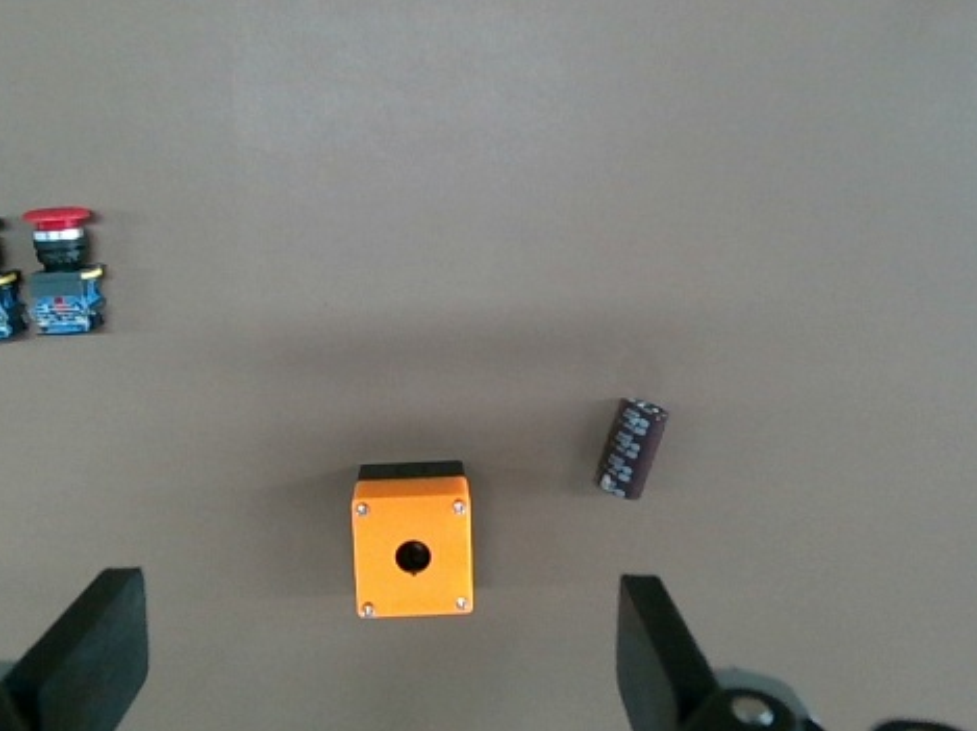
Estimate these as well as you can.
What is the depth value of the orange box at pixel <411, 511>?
49.1cm.
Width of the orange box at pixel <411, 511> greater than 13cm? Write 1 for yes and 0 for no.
0
